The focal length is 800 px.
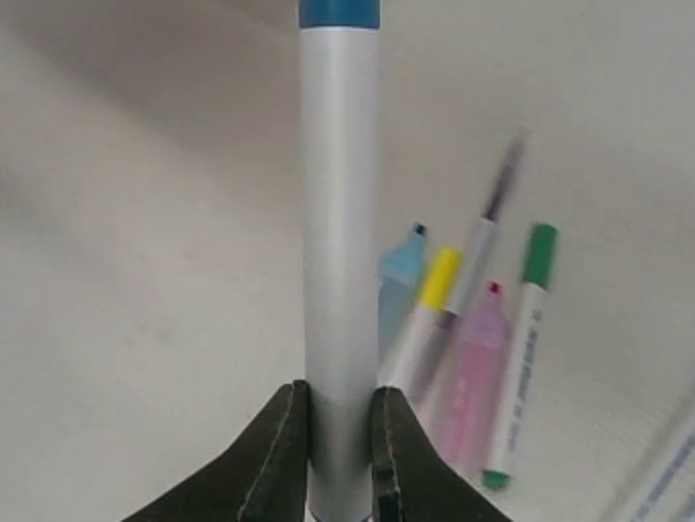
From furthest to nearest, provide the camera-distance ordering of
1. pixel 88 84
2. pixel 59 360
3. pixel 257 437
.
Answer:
pixel 88 84
pixel 59 360
pixel 257 437

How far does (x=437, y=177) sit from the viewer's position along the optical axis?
40.3cm

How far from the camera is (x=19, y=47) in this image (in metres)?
0.523

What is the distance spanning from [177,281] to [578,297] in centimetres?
20.6

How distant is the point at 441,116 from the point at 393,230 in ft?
0.218

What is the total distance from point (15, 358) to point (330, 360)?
35.4 centimetres

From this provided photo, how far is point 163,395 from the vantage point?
0.404 meters

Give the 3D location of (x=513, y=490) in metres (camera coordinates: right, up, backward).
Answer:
(0.072, -0.100, -0.338)

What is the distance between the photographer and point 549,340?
14.09 inches

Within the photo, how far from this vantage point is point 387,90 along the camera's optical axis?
43.1 cm

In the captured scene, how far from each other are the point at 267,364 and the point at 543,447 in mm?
139

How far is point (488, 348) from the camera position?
13.91 inches

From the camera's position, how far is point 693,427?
1.067 feet

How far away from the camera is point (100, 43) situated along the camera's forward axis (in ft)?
1.651

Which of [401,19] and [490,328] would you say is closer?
[490,328]

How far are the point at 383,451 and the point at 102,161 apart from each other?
399 millimetres

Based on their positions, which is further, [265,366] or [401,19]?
[401,19]

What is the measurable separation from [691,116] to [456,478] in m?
0.331

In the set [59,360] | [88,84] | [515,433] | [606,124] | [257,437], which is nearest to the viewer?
[257,437]

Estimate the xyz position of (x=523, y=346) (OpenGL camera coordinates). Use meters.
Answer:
(0.079, -0.038, -0.352)

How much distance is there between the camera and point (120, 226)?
449mm

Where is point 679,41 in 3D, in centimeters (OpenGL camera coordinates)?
(16.3, 10.8, -39.2)

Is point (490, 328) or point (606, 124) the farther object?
point (606, 124)
